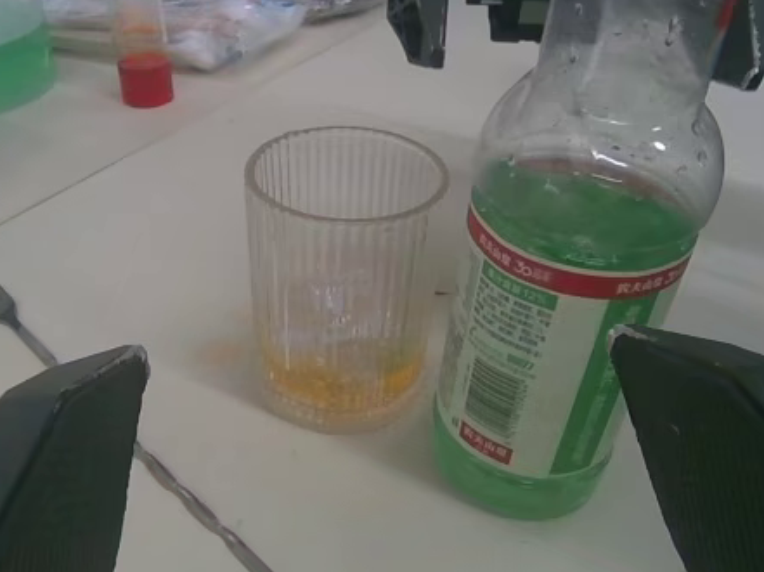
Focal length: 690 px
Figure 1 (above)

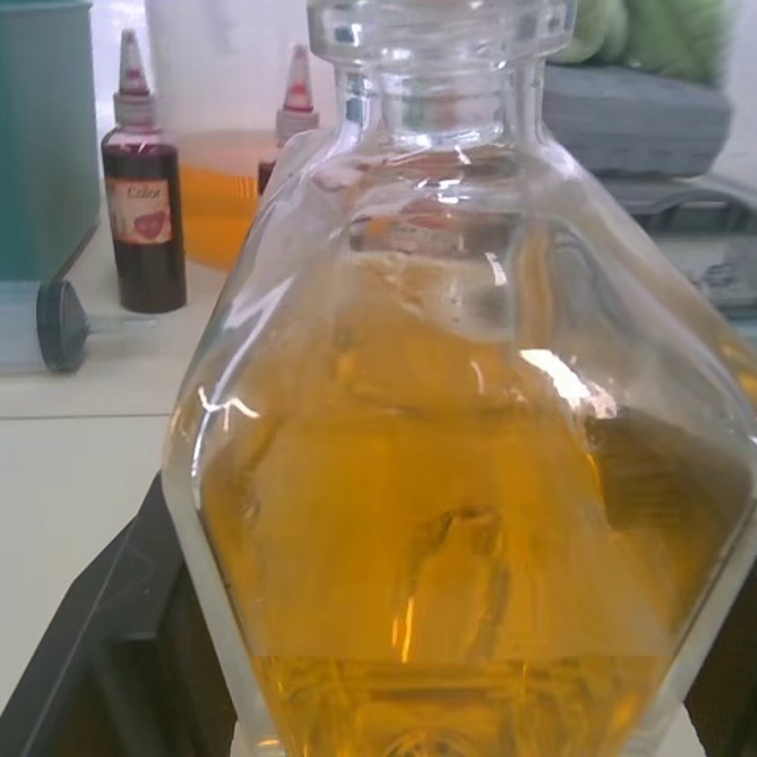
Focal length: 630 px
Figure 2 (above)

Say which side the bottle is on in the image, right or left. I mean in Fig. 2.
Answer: left
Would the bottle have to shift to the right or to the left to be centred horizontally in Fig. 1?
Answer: left
